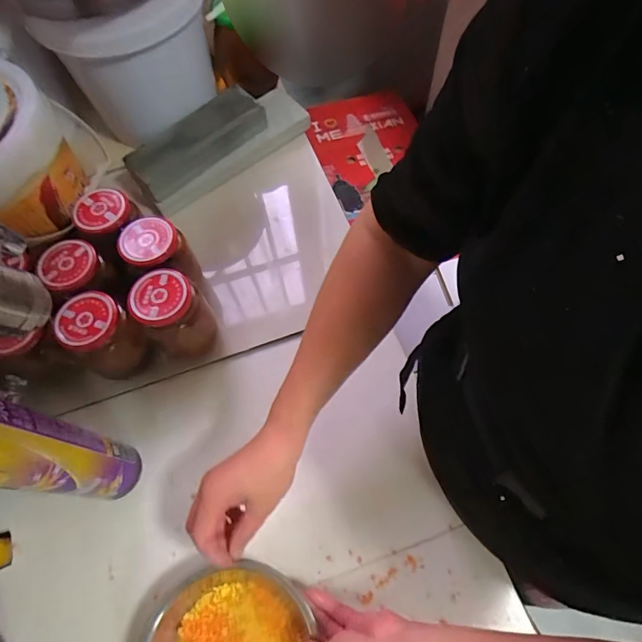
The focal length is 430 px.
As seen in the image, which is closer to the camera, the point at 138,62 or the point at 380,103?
the point at 138,62

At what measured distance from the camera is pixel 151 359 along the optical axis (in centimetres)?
54.9

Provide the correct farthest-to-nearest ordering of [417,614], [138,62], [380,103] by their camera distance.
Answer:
[380,103] > [138,62] > [417,614]

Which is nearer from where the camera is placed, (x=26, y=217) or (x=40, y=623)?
(x=40, y=623)

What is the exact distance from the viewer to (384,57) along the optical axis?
3.460 ft

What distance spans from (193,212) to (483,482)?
600mm

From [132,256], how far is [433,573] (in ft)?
1.648

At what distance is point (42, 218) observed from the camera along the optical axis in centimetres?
55.3

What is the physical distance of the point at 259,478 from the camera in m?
0.374

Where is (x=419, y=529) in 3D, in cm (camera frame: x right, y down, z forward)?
(11.2, 23.8, 48.4)

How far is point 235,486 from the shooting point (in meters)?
0.373

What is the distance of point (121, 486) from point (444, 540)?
37.3cm

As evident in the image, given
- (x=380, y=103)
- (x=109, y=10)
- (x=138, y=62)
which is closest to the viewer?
(x=109, y=10)

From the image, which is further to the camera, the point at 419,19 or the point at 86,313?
the point at 419,19

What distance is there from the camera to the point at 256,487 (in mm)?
373

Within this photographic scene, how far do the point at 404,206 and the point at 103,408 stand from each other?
0.475 meters

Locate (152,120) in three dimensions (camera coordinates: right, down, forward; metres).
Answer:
(-0.317, -0.377, 0.799)

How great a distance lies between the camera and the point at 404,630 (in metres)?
0.333

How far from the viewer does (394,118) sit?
0.927 meters

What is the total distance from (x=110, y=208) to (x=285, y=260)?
4.369ft

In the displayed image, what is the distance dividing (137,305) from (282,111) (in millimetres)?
423

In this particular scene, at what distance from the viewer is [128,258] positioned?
51.5 cm

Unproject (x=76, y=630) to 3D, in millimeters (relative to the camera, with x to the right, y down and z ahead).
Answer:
(-266, 338, 464)
